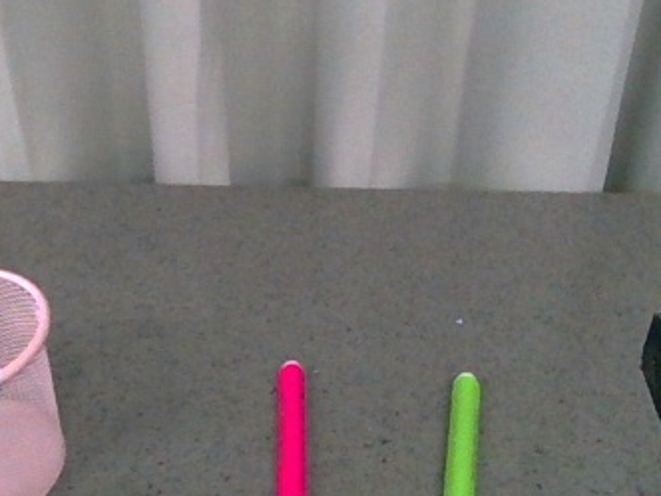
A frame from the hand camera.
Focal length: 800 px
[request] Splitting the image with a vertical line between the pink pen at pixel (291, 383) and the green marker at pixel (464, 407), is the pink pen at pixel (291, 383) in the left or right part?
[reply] Left.
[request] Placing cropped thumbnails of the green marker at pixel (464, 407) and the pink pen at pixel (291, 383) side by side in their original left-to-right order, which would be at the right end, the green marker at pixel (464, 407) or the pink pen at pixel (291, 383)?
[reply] The green marker.
